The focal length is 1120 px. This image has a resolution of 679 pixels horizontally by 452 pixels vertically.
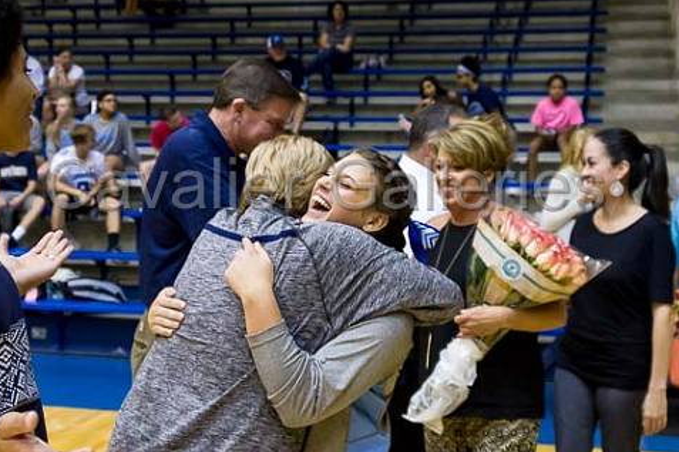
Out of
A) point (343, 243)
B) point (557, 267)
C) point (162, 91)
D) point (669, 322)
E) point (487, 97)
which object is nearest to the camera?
point (343, 243)

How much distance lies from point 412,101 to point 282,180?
10572 mm

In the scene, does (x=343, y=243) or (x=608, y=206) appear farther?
(x=608, y=206)

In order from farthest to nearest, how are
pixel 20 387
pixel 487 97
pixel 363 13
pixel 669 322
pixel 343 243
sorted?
1. pixel 363 13
2. pixel 487 97
3. pixel 669 322
4. pixel 343 243
5. pixel 20 387

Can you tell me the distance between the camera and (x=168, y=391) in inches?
82.5

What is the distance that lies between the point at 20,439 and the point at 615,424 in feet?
9.19

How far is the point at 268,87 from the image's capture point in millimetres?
3216

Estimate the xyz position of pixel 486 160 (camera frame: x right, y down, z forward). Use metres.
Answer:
(0.40, -0.18, 3.08)

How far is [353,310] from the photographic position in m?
2.16

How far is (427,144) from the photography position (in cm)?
411

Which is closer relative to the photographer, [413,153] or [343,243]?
[343,243]

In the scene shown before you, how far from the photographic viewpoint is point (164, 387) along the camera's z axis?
2.11 metres

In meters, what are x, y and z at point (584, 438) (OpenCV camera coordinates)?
(0.82, 0.71, 3.80)

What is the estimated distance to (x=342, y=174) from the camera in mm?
2367

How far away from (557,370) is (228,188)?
4.74 ft

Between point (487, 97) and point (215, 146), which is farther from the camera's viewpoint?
point (487, 97)

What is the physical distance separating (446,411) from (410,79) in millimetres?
10772

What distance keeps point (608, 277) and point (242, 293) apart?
82.1 inches

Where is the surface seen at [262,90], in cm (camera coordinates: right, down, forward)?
(-22, -39, 321)

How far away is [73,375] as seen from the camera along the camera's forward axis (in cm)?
816

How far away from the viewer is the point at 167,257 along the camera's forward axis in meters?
3.13

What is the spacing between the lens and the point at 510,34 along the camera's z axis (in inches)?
571

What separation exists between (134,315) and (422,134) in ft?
16.8
